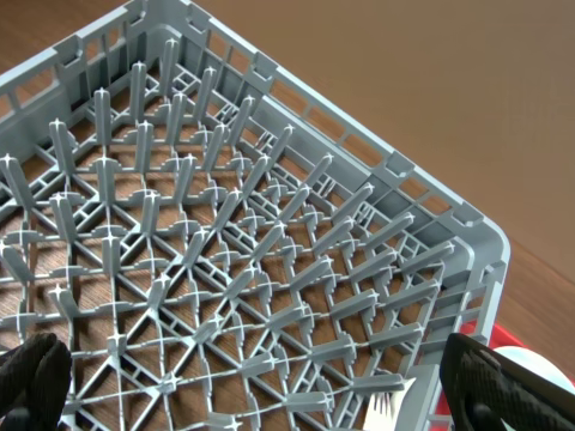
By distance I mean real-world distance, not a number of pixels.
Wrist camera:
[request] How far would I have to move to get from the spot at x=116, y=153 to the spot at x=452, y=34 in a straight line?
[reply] About 15.8 inches.
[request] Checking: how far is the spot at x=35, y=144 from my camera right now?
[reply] About 15.3 inches.
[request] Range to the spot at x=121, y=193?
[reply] About 16.1 inches.
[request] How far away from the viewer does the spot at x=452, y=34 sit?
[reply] About 17.7 inches.
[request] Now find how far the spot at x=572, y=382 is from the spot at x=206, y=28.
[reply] About 24.9 inches.
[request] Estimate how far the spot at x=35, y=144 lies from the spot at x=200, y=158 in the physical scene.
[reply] About 7.0 inches.
